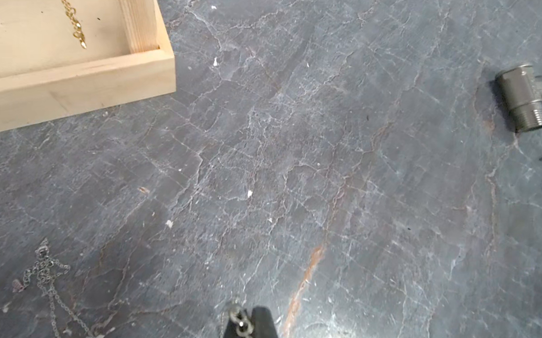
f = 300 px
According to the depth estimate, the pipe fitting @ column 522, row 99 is 26.7 cm from the camera.
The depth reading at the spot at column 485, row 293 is 22.1 cm.
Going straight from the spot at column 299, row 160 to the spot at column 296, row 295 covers 8.2 cm.
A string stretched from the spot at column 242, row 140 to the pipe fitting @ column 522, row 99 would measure 24.0 cm.
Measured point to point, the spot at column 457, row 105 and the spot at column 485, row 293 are 13.9 cm apart.
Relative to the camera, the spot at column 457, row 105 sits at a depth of 26.8 cm.
